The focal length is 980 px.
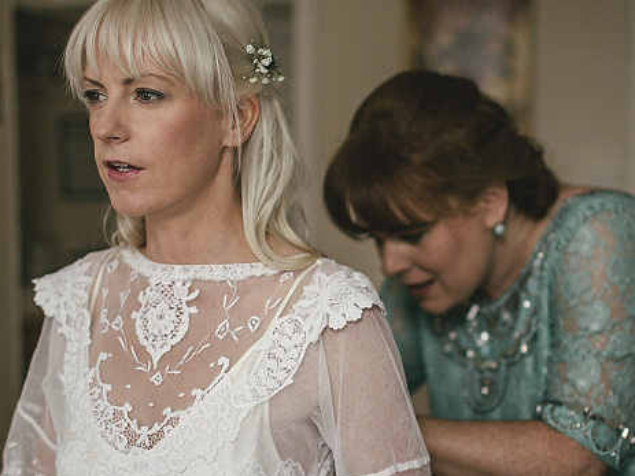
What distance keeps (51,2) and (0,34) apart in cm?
70

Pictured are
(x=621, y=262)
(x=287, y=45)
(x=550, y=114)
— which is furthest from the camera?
(x=287, y=45)

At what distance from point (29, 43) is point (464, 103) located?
11.6 ft

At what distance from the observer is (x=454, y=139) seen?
141 cm

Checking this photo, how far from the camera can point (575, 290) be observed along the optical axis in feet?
4.56

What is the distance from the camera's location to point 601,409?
4.36 ft

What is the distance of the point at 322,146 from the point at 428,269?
7.97 feet

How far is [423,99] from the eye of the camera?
4.65ft

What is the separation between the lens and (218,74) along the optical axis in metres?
1.24

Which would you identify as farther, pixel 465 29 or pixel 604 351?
pixel 465 29

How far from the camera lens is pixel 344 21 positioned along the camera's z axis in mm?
3872

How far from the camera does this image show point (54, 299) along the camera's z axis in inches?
55.0

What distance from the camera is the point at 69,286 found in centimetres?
140

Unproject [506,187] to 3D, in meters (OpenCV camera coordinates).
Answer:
(0.29, -0.08, 1.50)

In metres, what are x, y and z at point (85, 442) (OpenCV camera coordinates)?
(-0.29, 0.26, 1.26)

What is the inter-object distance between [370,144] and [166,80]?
1.07 ft

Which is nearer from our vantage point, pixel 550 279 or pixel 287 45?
pixel 550 279

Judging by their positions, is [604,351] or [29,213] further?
[29,213]

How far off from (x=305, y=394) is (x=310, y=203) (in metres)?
2.77

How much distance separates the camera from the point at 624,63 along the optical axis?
356 centimetres

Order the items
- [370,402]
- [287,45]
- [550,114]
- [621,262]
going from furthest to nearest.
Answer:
[287,45] → [550,114] → [621,262] → [370,402]

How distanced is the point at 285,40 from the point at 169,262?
3.17 metres

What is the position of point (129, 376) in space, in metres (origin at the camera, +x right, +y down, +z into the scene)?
(-0.24, 0.18, 1.27)
